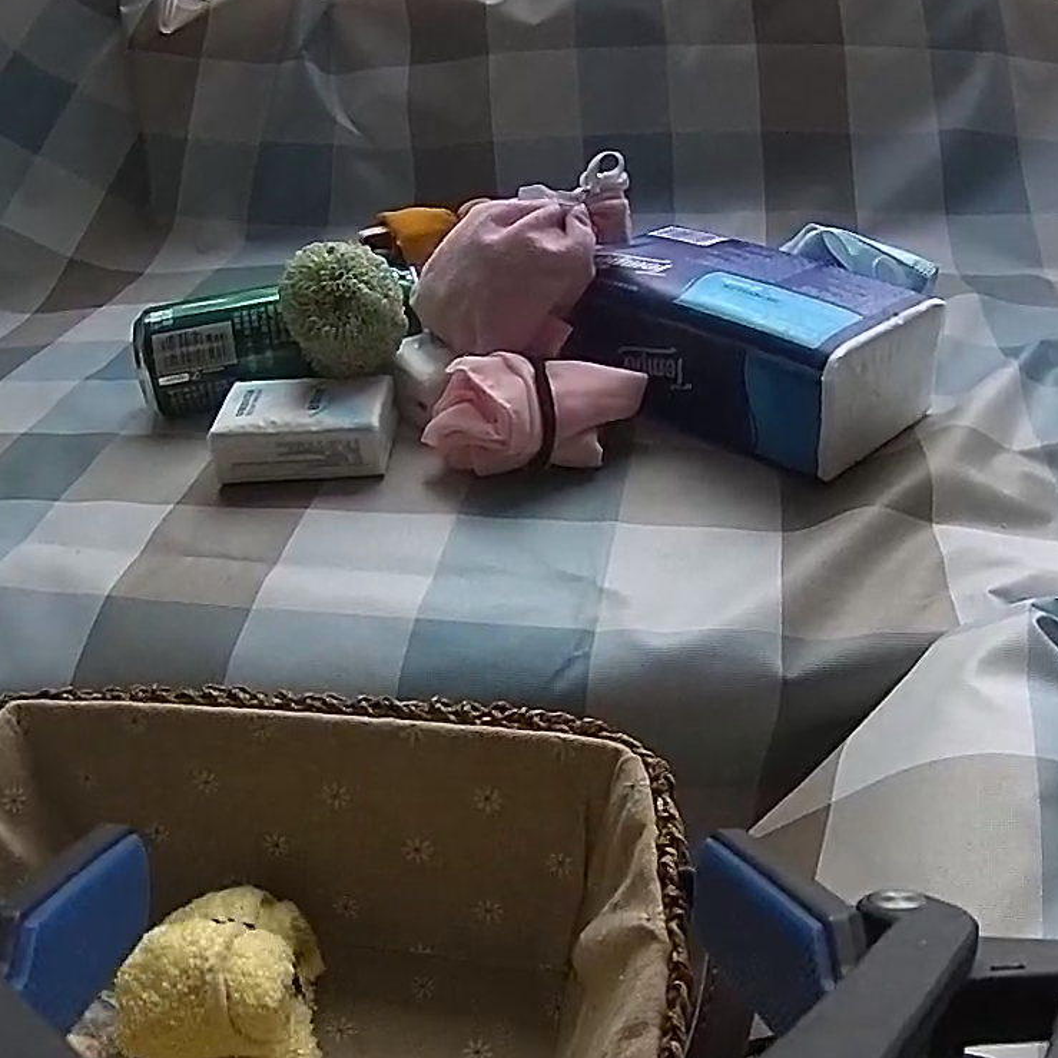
the green fuzzy ball_width:
5 cm.
true distance the green fuzzy ball at (341, 295) to the pink cloth at (500, 282):
7 cm.
